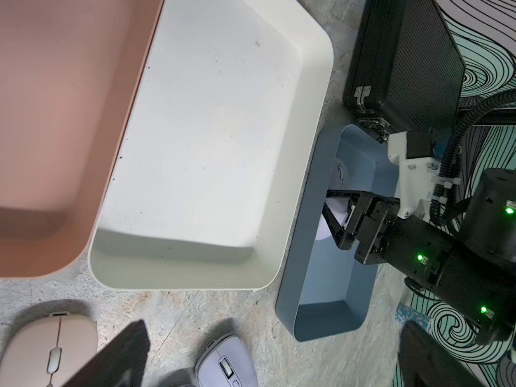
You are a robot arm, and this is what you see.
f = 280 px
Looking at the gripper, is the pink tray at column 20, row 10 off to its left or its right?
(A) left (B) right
A
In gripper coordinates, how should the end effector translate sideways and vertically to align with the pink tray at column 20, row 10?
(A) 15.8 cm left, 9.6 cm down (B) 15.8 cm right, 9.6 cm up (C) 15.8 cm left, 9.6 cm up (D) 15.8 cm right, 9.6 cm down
C
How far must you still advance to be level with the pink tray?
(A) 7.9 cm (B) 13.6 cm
B
